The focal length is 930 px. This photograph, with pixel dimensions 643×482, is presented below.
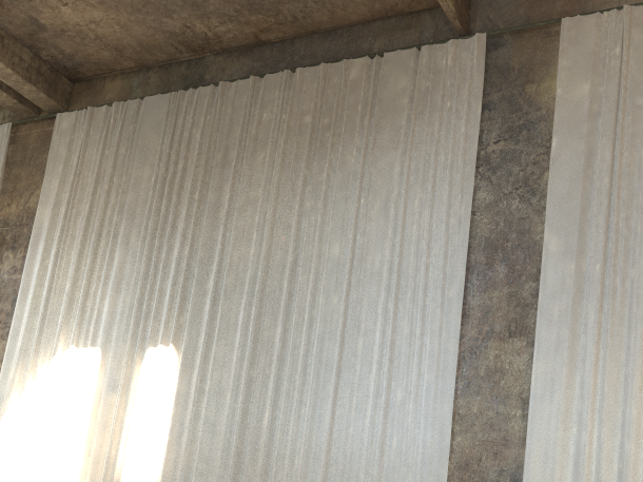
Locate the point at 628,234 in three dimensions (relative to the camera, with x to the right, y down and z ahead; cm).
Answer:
(350, -6, 1074)

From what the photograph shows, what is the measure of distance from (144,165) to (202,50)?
2.06m

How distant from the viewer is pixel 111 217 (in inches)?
582

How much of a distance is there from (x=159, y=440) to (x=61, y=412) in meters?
1.96

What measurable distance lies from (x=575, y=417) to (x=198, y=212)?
6424mm

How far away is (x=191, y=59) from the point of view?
15.5 meters

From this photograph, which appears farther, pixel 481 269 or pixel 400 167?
pixel 400 167

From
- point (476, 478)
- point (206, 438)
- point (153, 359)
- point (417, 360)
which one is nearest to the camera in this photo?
point (476, 478)

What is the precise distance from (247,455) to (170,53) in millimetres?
6913

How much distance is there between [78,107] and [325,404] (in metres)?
7.71

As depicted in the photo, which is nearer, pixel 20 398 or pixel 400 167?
pixel 400 167

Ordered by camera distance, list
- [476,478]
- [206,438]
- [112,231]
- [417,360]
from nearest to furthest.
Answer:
1. [476,478]
2. [417,360]
3. [206,438]
4. [112,231]

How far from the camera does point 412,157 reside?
1254cm

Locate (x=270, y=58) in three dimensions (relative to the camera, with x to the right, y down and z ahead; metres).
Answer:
(-0.79, -2.76, 14.66)

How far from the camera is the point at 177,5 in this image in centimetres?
1420

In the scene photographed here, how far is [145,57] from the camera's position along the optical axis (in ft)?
51.3

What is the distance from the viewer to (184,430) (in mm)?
12546

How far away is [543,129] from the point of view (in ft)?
39.2

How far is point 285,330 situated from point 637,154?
488 cm

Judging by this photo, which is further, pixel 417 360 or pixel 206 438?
pixel 206 438

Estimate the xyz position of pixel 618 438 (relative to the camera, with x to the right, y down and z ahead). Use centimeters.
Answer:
(321, 213, 990)

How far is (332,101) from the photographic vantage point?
13.5 metres

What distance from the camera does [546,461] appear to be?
33.1 ft
